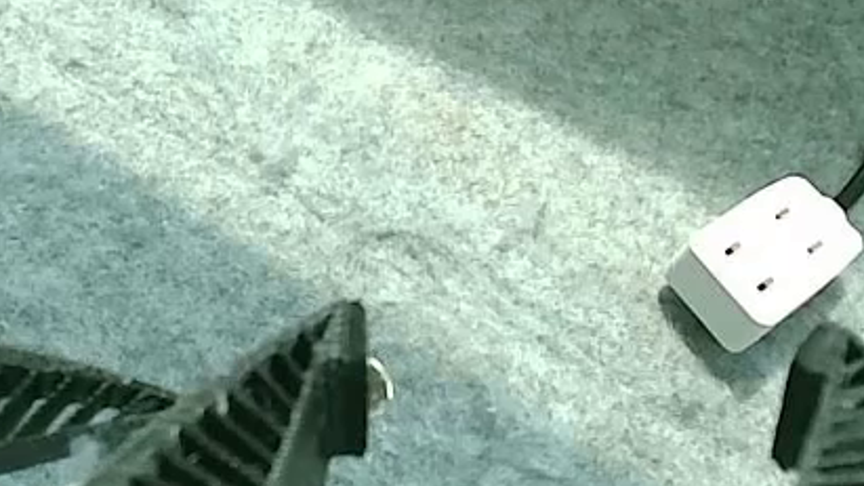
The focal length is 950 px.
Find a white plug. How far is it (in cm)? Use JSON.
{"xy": [780, 245], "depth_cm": 23.9}
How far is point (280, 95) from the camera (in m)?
0.249
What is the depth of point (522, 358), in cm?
22.9
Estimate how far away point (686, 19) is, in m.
0.270
